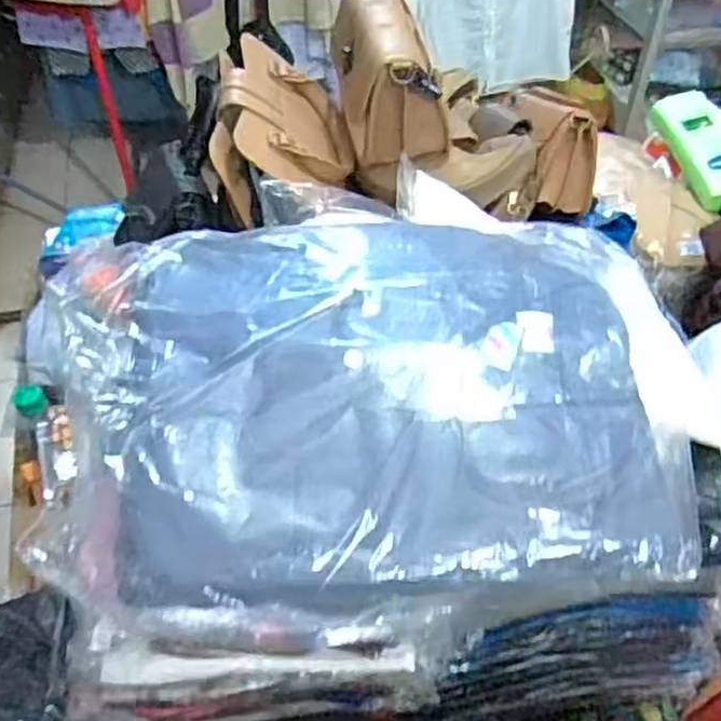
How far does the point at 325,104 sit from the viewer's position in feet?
2.828

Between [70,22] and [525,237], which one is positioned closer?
[525,237]

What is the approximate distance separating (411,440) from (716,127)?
0.795 meters

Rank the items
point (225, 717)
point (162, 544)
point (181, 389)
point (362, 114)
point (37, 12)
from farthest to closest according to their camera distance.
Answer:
point (37, 12), point (362, 114), point (225, 717), point (181, 389), point (162, 544)

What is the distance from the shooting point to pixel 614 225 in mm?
918

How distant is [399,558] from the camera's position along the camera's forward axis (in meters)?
0.449

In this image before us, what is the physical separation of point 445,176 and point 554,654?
497 mm

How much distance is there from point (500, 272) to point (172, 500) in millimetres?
286

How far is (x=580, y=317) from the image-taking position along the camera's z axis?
538 millimetres

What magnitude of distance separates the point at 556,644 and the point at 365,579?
0.335m

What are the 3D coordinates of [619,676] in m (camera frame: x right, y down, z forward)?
(0.267, 0.326, 0.772)

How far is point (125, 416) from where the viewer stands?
1.527 feet

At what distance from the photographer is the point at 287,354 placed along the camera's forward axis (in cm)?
50.4

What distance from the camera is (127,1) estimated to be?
2.167m

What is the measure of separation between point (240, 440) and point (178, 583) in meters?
0.091

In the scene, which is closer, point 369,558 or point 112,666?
point 369,558

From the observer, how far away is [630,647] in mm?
734

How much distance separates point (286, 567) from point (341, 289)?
19.7cm

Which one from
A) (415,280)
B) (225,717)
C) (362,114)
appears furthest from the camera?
(362,114)

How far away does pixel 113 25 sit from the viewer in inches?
87.87

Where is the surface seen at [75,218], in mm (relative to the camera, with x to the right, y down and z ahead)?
(-396, -197, 1052)

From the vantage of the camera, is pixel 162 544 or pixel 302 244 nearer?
pixel 162 544

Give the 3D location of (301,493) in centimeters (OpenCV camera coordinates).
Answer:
(-3.6, 8.2, 46.1)
